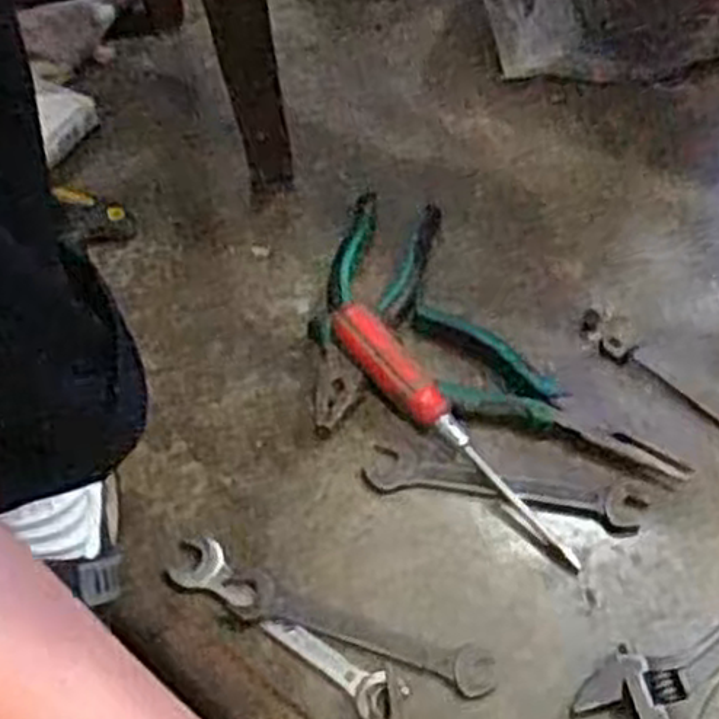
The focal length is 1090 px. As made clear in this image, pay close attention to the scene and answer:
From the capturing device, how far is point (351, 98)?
2.766 feet

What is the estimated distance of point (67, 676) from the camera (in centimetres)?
32.7

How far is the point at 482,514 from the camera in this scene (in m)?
0.611

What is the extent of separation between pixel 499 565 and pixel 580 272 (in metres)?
0.228

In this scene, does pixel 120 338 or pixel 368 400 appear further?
pixel 368 400

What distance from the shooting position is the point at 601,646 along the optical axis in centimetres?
56.1

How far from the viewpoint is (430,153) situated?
808mm

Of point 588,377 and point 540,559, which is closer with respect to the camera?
point 540,559

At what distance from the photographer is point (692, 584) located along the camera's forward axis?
584 millimetres

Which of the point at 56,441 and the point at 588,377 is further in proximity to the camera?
the point at 588,377

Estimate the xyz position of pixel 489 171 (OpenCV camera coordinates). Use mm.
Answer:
(95, -136, 796)

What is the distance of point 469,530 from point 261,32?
32.8 centimetres

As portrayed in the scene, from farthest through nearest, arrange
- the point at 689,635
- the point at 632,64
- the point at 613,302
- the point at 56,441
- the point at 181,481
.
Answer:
the point at 632,64, the point at 613,302, the point at 181,481, the point at 689,635, the point at 56,441

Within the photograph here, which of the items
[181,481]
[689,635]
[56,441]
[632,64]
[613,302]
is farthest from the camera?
[632,64]

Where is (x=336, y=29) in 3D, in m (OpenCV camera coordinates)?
(-0.016, -0.259, 0.887)

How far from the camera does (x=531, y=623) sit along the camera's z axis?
57.2 cm

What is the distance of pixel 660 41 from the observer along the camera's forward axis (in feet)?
2.650

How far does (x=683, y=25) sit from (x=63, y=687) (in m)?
0.668

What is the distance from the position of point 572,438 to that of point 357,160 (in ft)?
0.932

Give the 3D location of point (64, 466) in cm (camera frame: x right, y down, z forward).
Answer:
(-10.4, 3.8, 39.3)

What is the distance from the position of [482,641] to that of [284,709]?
4.58 inches

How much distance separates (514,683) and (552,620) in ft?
0.135

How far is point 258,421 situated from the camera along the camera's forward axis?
0.653 m
